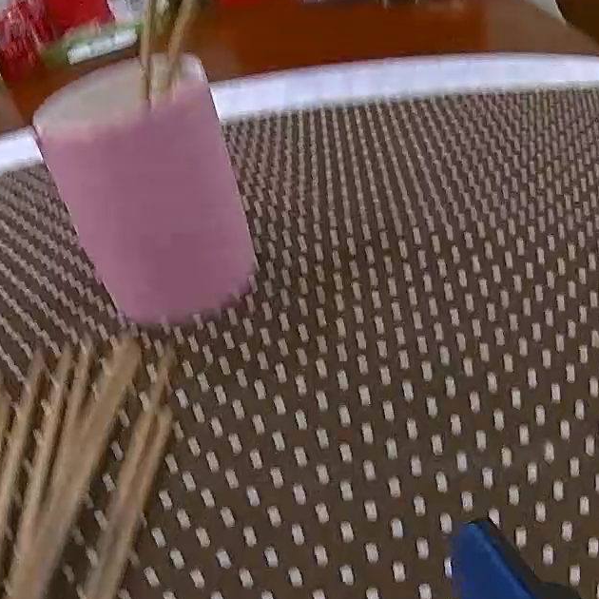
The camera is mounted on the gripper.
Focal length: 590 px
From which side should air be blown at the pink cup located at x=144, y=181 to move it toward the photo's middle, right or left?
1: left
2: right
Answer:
1
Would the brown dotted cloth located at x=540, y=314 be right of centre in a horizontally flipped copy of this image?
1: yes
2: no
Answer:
2
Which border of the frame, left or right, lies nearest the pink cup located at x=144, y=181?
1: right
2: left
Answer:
2
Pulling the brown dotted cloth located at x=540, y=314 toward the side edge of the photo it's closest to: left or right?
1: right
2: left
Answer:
1
